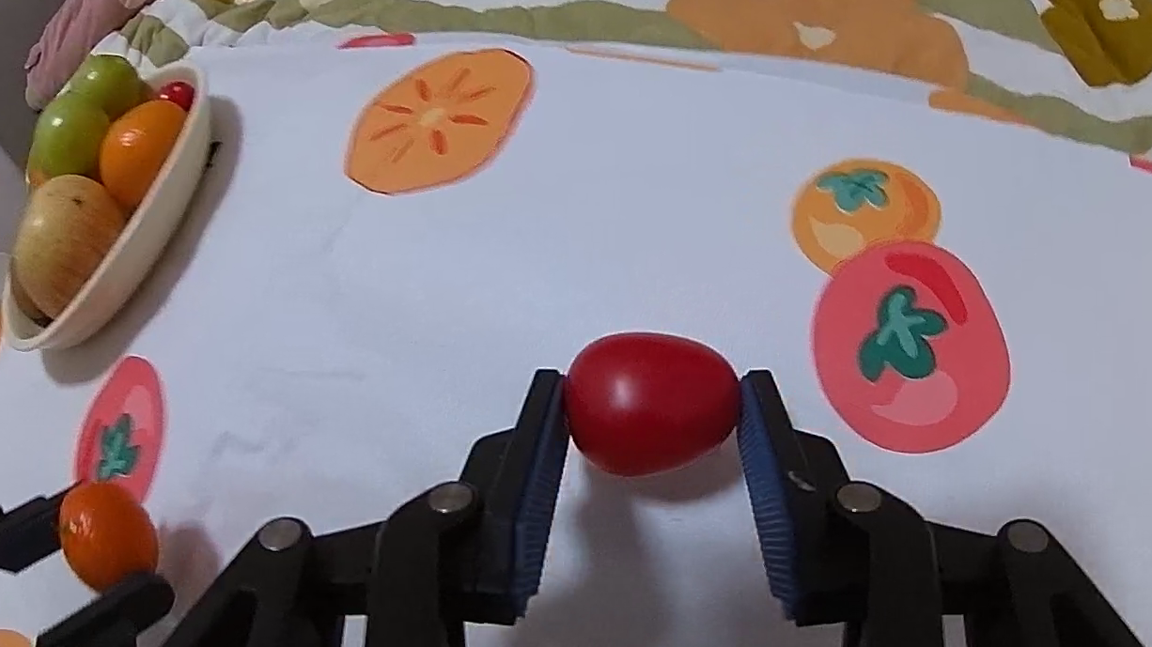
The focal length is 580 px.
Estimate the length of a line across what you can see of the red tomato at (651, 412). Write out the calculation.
Physical span ≈ 2.9 cm
Edge pixels: (651, 333), (651, 472)
Apparent span = 472 − 333 = 139 px
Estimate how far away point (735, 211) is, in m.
0.176
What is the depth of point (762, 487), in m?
0.093
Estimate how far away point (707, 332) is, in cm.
15.5
